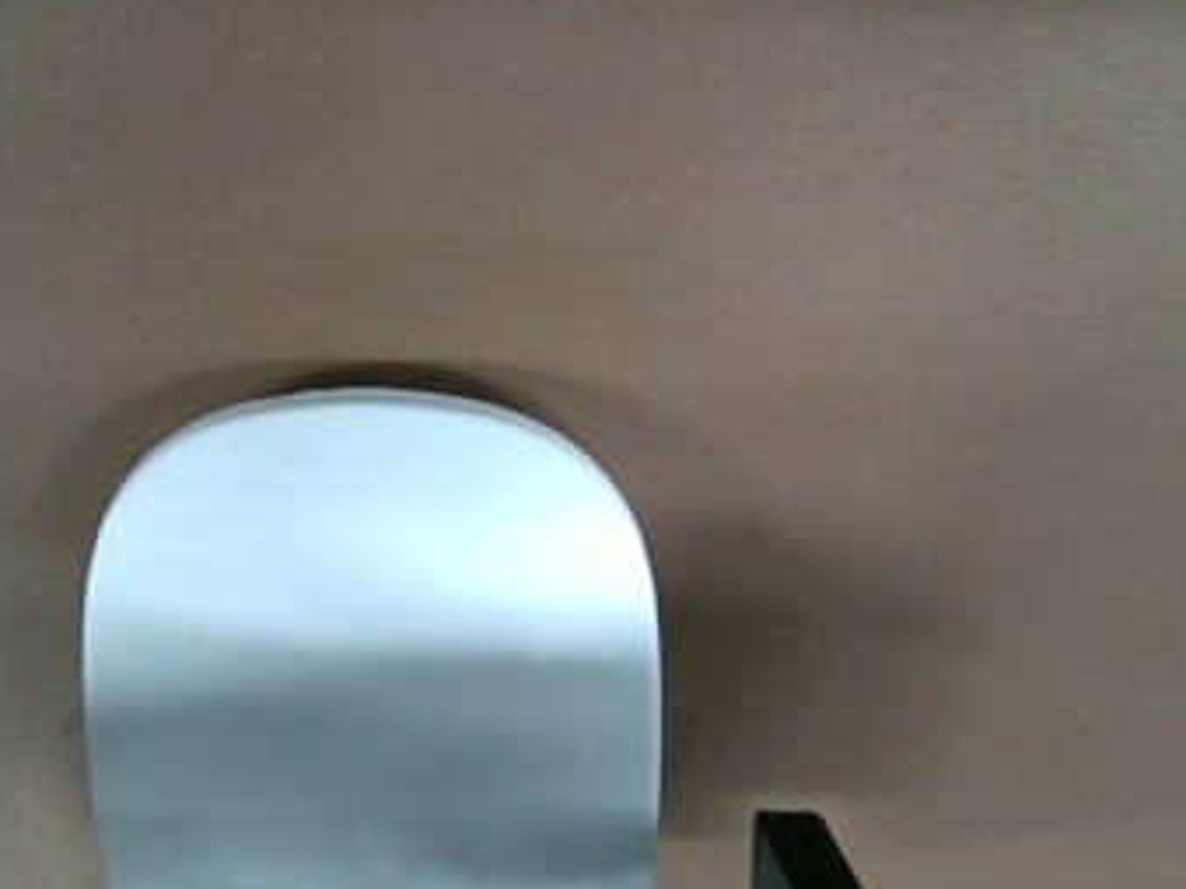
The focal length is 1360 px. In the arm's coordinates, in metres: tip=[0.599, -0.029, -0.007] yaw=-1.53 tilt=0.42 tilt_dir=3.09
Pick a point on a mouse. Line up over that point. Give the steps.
Mouse: pixel (376, 603)
Going straight down, the gripper lands at: (359, 843)
Error right in the image ≈ 0.005 m
Error up in the image ≈ 0.046 m
Image right, in the arm's axes = (cos(yaw), sin(yaw)) = (cos(-1.53), sin(-1.53)) = (0.041, -0.999)
Image up, in the arm's axes = (-sin(yaw), cos(yaw)) = (0.999, 0.041)
Move = error right × image right + error up × image up = 0.005 × (0.041, -0.999) + 0.046 × (0.999, 0.041) = (0.046, -0.003) m
Target = tip + move = (0.599, -0.029) + (0.046, -0.003) = (0.645, -0.032) m
Length of the move = √(0.046² + (-0.003)²) = 0.046 m
Lined up already (within 0.02 m)? 0.046 ≥ 0.02, so no
